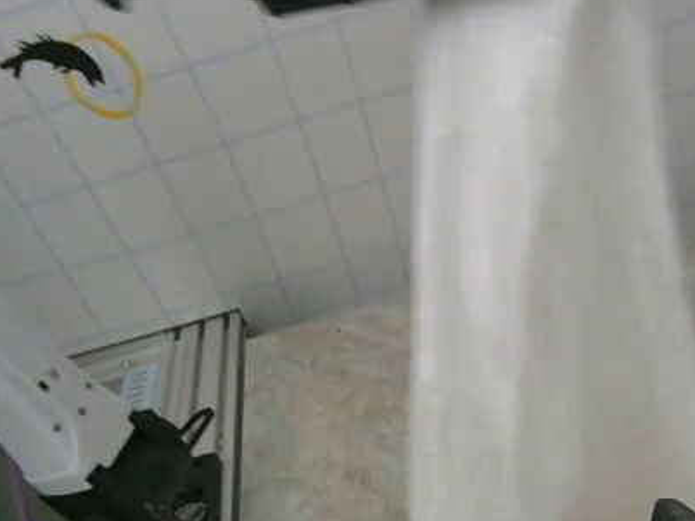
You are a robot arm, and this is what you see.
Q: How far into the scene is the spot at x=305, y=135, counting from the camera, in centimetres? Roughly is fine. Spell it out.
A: seventy centimetres
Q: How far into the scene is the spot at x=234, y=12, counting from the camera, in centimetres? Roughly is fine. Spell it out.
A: sixty-three centimetres
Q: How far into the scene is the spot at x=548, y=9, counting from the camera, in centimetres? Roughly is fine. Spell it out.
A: nine centimetres
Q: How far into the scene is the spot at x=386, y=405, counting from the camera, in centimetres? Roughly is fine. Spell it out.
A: sixty-two centimetres
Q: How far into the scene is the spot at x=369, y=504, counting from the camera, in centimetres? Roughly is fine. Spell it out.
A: fifty-four centimetres
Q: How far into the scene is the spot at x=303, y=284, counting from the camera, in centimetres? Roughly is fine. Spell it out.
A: eighty centimetres
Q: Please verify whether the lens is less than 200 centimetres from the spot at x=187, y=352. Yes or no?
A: yes
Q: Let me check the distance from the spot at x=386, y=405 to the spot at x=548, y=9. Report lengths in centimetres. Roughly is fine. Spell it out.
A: fifty-six centimetres
